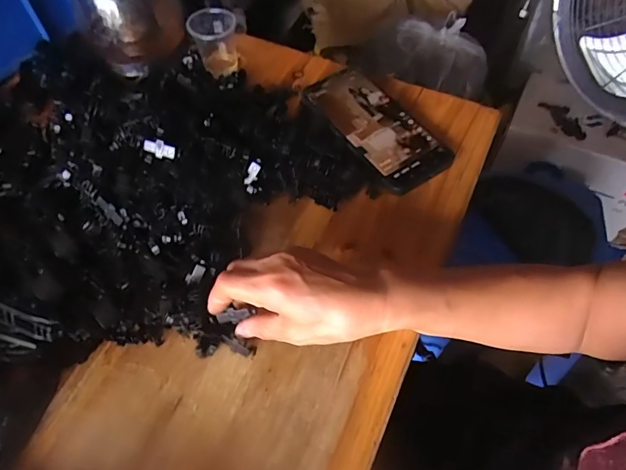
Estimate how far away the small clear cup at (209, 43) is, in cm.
48.1
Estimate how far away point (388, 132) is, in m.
0.434
